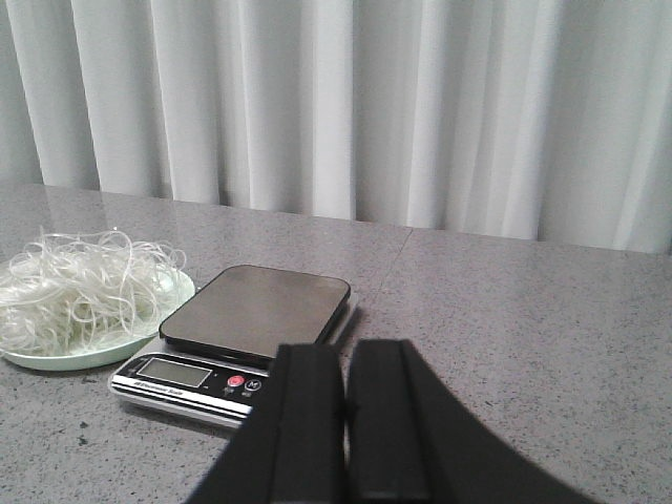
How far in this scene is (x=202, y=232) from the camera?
74.2cm

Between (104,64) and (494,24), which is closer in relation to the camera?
(494,24)

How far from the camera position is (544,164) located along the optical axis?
69.7 cm

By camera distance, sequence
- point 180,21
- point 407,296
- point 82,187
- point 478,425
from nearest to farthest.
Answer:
point 478,425
point 407,296
point 180,21
point 82,187

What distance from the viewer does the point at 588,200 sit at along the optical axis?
0.711 meters

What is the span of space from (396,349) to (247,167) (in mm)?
767

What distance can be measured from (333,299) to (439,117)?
35.0 cm

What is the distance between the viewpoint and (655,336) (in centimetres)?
49.9

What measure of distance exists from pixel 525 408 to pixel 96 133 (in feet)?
2.596

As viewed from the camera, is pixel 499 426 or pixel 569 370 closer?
pixel 499 426

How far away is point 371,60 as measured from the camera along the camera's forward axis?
725 mm

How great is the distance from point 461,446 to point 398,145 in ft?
2.366

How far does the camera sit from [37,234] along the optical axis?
727 millimetres

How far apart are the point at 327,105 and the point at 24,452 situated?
0.562m

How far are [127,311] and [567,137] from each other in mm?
578

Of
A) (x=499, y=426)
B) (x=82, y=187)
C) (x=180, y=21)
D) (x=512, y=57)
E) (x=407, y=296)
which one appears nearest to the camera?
(x=499, y=426)

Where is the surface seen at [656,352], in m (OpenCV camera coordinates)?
(0.295, 0.102, 0.475)

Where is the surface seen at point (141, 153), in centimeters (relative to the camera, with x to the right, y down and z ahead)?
(-33.4, -15.0, 90.7)

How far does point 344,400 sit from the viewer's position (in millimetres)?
94

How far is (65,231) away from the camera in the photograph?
0.736 m

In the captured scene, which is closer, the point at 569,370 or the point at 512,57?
the point at 569,370

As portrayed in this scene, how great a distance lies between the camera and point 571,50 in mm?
650

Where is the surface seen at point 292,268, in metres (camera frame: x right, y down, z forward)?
(-0.050, 0.035, 0.636)
